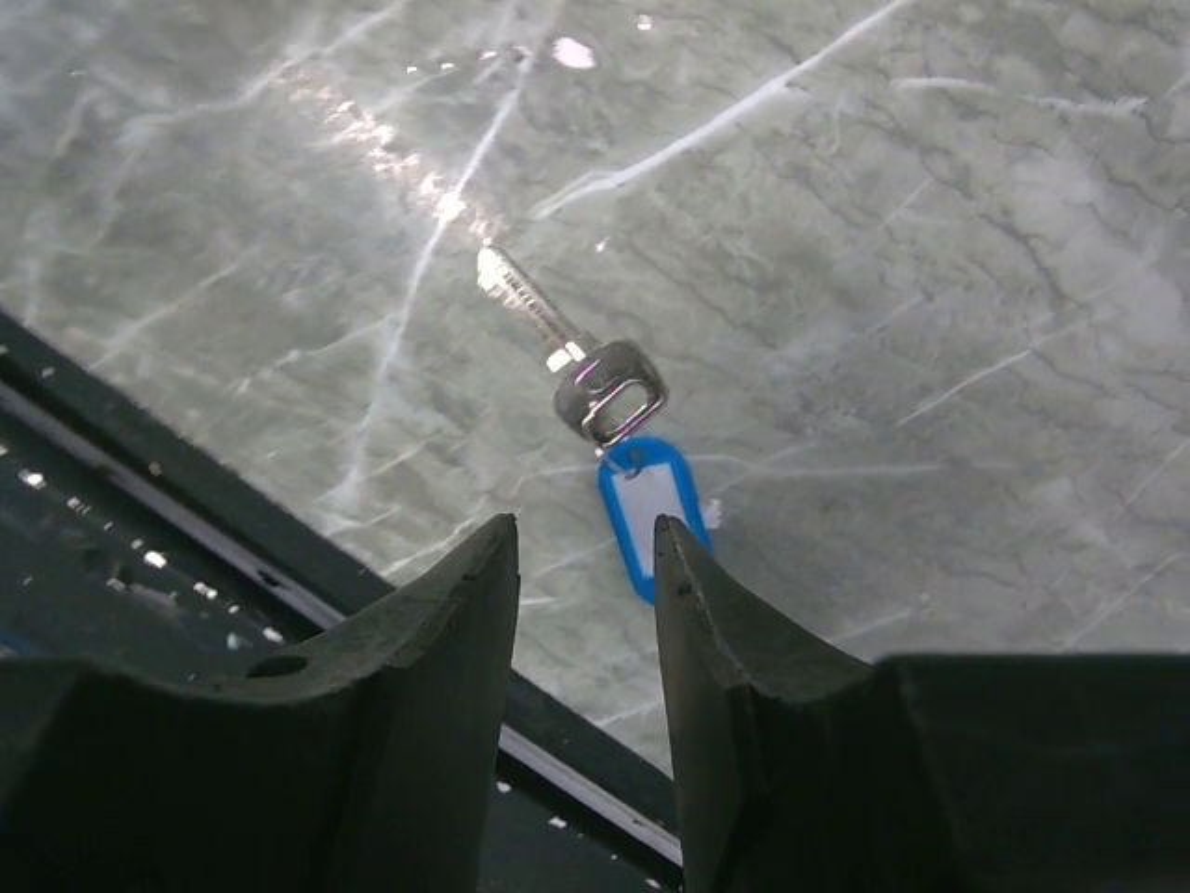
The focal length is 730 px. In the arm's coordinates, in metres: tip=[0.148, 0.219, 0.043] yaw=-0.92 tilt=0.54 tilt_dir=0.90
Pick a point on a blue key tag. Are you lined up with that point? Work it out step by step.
Blue key tag: pixel (646, 482)
Going straight down, the gripper lands at: (606, 474)
Error right in the picture ≈ 0.010 m
Error up in the picture ≈ -0.001 m
Picture right, in the arm's axes = (cos(yaw), sin(yaw)) = (cos(-0.92), sin(-0.92)) = (0.606, -0.796)
Picture up, in the arm's axes = (-sin(yaw), cos(yaw)) = (0.796, 0.606)
Move = error right · picture right + error up · picture up = 0.010 · (0.606, -0.796) + (-0.001) · (0.796, 0.606) = (0.005, -0.009) m
Goal = tip + move = (0.148, 0.219) + (0.005, -0.009) = (0.153, 0.210) m
Length of the move = √(0.005² + (-0.009)²) = 0.010 m
Lined up (within 0.02 m)? 0.010 < 0.02, so yes
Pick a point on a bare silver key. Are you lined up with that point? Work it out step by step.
Bare silver key: pixel (608, 389)
Going straight down, the gripper lands at: (606, 474)
Error right in the picture ≈ 0.001 m
Error up in the picture ≈ 0.021 m
Picture right, in the arm's axes = (cos(yaw), sin(yaw)) = (cos(-0.92), sin(-0.92)) = (0.606, -0.796)
Picture up, in the arm's axes = (-sin(yaw), cos(yaw)) = (0.796, 0.606)
Move = error right · picture right + error up · picture up = 0.001 · (0.606, -0.796) + 0.021 · (0.796, 0.606) = (0.017, 0.012) m
Goal = tip + move = (0.148, 0.219) + (0.017, 0.012) = (0.165, 0.231) m
Length of the move = √(0.017² + 0.012²) = 0.021 m
Lined up (within 0.02 m)? 0.021 ≥ 0.02, so no
